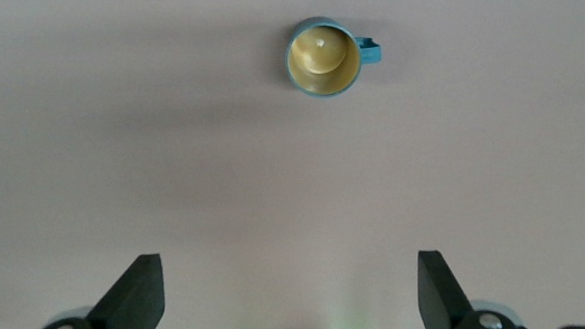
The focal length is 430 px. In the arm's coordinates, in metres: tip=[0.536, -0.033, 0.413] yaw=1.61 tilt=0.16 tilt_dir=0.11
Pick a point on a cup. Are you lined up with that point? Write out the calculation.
Cup: at (324, 58)
Going straight down, the gripper lands at: (303, 63)
Error right in the image ≈ 0.027 m
Error up in the image ≈ 0.005 m
Image right, in the arm's axes = (cos(yaw), sin(yaw)) = (cos(1.61), sin(1.61)) = (-0.039, 0.999)
Image up, in the arm's axes = (-sin(yaw), cos(yaw)) = (-0.999, -0.039)
Move = error right × image right + error up × image up = 0.027 × (-0.039, 0.999) + 0.005 × (-0.999, -0.039) = (-0.006, 0.027) m
New position = tip + move = (0.536, -0.033) + (-0.006, 0.027) = (0.530, -0.006) m
Length of the move = √((-0.006)² + 0.027²) = 0.028 m
Lined up (within 0.02 m)? 0.028 ≥ 0.02, so no
